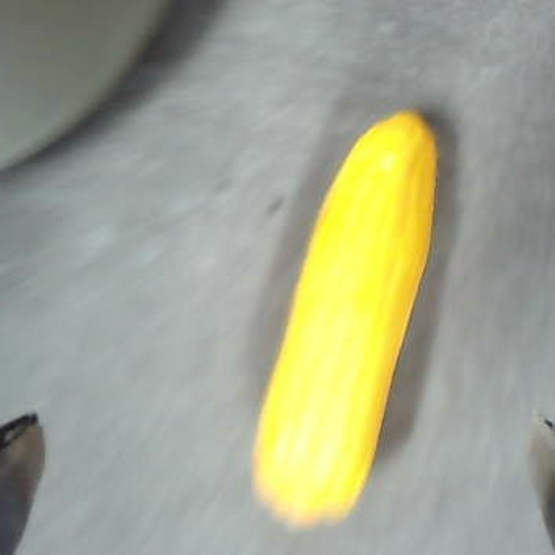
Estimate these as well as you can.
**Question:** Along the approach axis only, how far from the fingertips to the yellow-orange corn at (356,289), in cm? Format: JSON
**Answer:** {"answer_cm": 11.2}

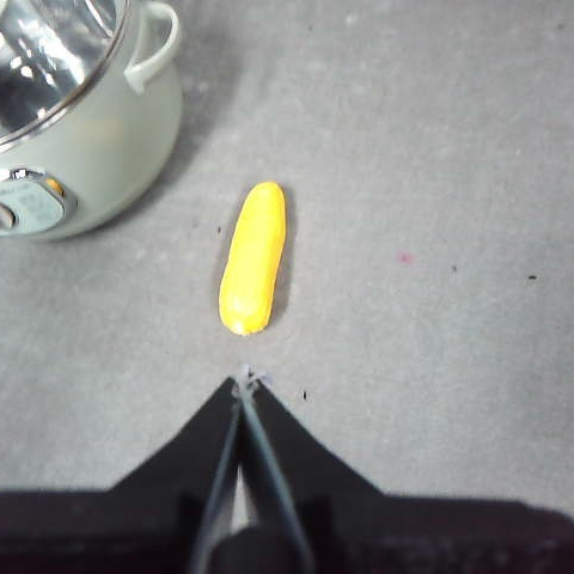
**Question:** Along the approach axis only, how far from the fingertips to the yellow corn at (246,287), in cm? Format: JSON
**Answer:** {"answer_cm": 27.5}

